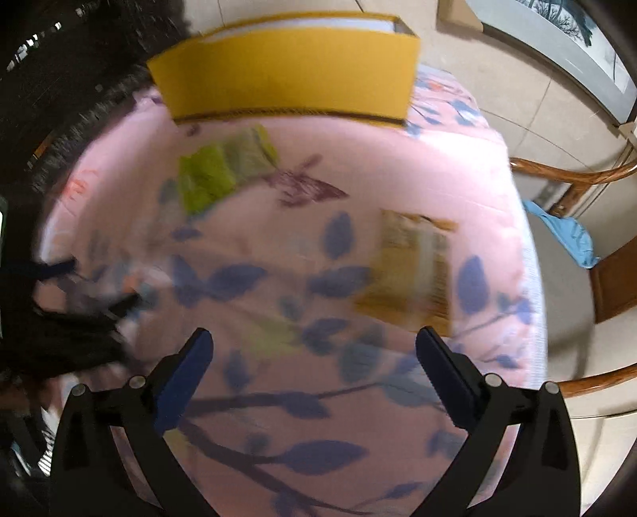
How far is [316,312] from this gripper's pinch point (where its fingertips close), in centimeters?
3.5

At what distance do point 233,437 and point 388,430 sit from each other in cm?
10.7

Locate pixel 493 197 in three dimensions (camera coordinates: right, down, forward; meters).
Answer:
(0.183, -0.066, 0.196)

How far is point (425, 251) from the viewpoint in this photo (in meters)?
0.18

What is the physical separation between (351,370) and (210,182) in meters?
0.21

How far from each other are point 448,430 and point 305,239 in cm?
18.1

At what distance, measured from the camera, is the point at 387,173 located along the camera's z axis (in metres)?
0.22

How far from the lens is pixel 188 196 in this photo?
217 millimetres

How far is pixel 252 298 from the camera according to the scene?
0.17m

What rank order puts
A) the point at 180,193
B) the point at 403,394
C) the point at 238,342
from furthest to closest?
the point at 180,193, the point at 238,342, the point at 403,394

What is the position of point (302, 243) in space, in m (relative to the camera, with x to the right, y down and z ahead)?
(-0.010, -0.013, 0.187)

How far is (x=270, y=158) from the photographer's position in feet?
0.76

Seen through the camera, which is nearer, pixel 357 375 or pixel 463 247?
pixel 357 375

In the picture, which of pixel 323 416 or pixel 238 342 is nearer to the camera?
pixel 323 416

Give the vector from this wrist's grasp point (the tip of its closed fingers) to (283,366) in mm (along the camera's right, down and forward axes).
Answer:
(-23, 33, 21)

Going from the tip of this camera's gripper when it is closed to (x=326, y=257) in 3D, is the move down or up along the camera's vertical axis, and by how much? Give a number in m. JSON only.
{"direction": "up", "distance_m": 0.040}

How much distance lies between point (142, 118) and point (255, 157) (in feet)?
1.20

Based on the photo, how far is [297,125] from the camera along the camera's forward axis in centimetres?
25.1

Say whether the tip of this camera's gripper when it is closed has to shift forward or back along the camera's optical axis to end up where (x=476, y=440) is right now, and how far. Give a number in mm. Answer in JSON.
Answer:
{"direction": "back", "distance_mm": 91}

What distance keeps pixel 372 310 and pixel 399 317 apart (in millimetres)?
20

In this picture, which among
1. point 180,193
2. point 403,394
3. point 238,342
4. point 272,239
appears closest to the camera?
point 403,394

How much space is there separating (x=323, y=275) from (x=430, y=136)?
0.21m

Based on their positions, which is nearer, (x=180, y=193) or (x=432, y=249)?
(x=432, y=249)

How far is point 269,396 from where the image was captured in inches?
5.63

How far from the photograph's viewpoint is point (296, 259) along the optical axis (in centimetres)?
18.2

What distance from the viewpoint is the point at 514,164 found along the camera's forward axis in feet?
1.36

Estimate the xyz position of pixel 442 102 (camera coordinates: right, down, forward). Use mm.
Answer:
(197, -248, 284)
